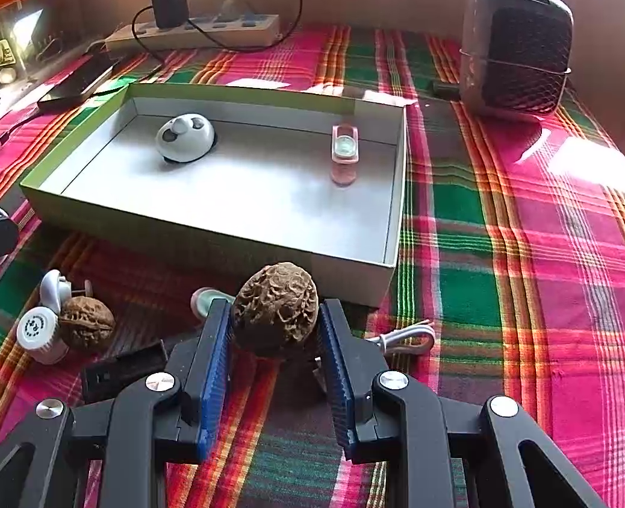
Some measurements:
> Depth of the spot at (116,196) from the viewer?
The spot at (116,196) sits about 0.233m away.
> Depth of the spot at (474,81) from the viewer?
The spot at (474,81) sits about 0.288m away.
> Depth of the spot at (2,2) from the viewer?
The spot at (2,2) sits about 0.298m away.
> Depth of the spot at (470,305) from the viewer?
The spot at (470,305) sits about 0.188m away.
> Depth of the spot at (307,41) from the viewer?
The spot at (307,41) sits about 0.428m away.
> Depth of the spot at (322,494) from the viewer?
The spot at (322,494) sits about 0.131m away.
